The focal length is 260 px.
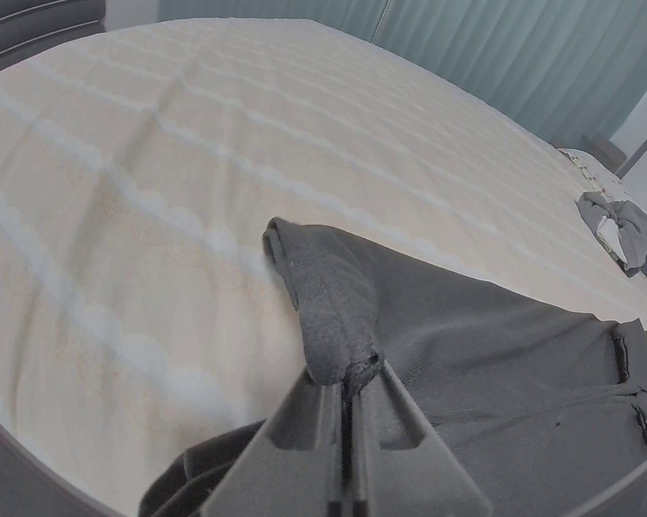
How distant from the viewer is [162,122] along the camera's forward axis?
0.638 feet

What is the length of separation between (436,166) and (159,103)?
33.2cm

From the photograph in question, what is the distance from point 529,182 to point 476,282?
39.3 centimetres

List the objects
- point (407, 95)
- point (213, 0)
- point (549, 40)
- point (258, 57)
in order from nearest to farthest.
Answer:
point (258, 57), point (407, 95), point (549, 40), point (213, 0)

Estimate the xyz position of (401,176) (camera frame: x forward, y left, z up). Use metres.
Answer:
(0.258, -0.083, 0.087)

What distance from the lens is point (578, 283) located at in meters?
0.255

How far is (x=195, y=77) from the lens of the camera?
0.257 m

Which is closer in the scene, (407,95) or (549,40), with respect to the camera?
(407,95)

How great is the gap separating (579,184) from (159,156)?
117.2 cm

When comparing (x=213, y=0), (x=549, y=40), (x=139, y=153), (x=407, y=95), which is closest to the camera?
(x=139, y=153)

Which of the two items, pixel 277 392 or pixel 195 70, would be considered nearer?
pixel 277 392

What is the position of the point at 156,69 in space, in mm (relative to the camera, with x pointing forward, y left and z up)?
(249, 227, 235)

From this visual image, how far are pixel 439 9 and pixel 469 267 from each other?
153.7cm

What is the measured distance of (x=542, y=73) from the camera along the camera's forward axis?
91.4cm

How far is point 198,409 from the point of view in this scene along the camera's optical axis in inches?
3.96

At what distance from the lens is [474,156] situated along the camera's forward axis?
0.371 m

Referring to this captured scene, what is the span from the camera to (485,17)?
0.827 meters

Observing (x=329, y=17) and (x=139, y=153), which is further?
(x=329, y=17)

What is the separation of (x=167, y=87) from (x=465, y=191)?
0.377 meters

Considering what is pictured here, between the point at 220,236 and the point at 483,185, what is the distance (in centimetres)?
34.3

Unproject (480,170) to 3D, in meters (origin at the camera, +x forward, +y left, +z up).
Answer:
(0.344, -0.246, 0.132)

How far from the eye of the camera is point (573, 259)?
287mm

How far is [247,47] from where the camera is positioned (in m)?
0.383
